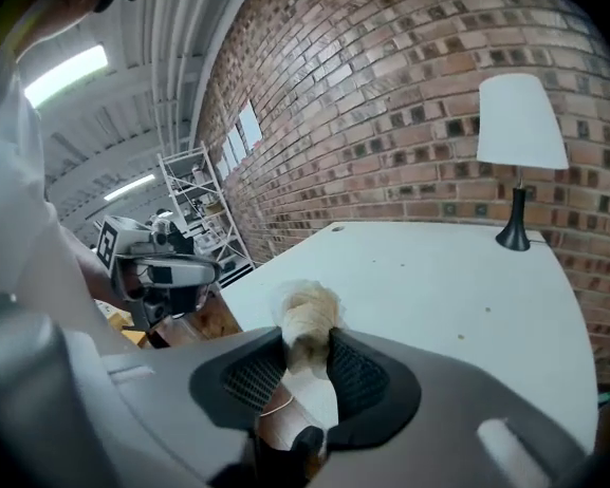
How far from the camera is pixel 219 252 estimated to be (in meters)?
2.295

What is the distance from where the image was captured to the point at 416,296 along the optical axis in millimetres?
238

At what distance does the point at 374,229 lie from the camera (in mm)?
559

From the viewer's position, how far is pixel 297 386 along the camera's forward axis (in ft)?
0.540

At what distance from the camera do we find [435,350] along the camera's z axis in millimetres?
145

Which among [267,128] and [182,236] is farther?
[182,236]

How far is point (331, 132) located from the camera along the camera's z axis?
59.0 cm

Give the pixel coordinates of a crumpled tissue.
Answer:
[307, 312]

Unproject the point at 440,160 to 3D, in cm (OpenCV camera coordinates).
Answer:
(40.8, -25.9, 36.4)

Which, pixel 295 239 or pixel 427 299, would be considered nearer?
pixel 427 299

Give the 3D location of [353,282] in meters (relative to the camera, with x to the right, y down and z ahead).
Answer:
(0.106, 0.084, 0.332)

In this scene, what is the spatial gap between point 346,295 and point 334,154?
0.594 metres

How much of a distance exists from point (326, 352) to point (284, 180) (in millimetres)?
999

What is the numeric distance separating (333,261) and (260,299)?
0.223 meters

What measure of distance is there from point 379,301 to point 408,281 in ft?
0.263

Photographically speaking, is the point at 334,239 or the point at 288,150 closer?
the point at 334,239

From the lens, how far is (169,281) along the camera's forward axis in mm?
144

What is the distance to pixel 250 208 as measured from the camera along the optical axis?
5.166 feet
